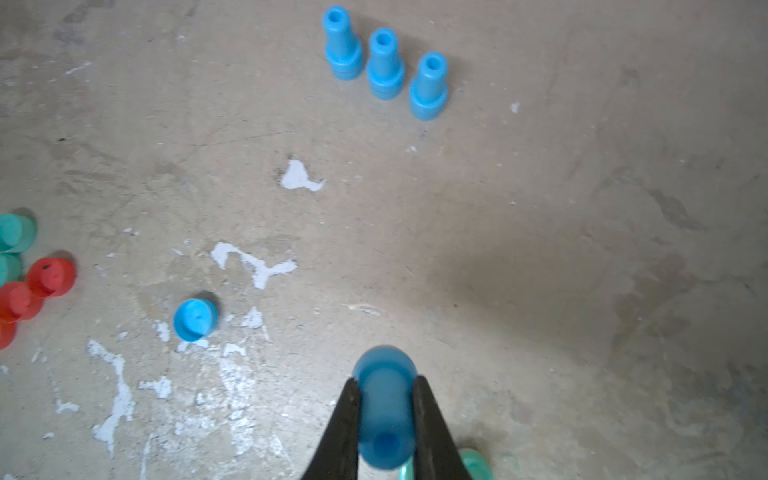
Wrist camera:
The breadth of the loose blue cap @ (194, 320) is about 1.2 inches.
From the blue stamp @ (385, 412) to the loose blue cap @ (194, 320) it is 6.7 inches.
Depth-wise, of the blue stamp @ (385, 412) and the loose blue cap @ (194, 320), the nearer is the blue stamp.
